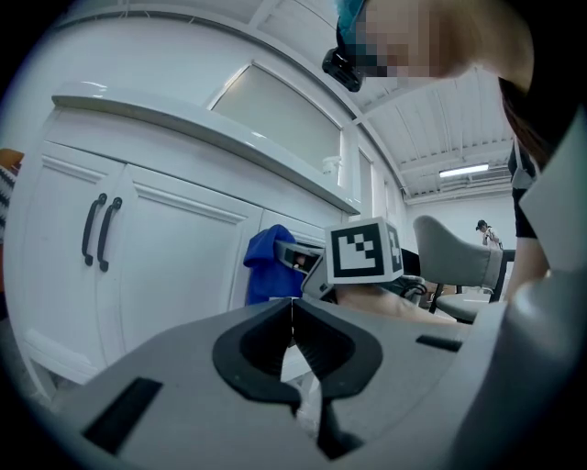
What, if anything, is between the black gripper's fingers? Something white, perhaps cloth or plastic
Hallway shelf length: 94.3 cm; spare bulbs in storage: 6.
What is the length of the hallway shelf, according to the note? 94.3 cm
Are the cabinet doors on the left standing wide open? No, the cabinet doors on the left are closed.
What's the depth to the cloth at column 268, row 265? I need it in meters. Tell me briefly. It's about 0.225 m away.
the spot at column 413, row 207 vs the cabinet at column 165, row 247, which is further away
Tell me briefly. The spot at column 413, row 207 sits farther back.
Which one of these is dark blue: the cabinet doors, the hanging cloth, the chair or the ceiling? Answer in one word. Cloth
